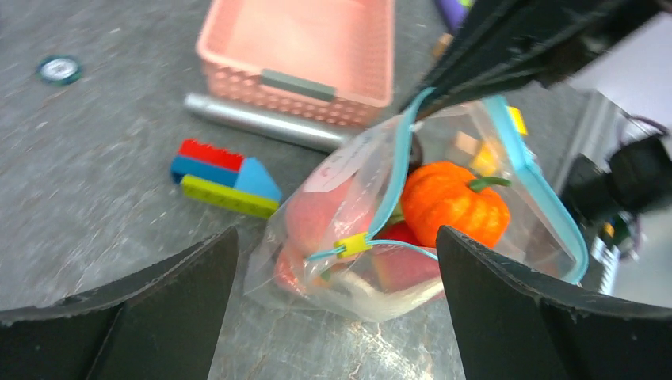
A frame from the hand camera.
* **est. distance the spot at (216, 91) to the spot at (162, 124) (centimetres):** 7.0
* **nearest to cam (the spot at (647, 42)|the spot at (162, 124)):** spot at (162, 124)
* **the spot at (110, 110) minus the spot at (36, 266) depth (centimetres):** 7.6
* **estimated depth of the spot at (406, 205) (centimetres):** 26.3
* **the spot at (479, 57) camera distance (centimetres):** 16.6
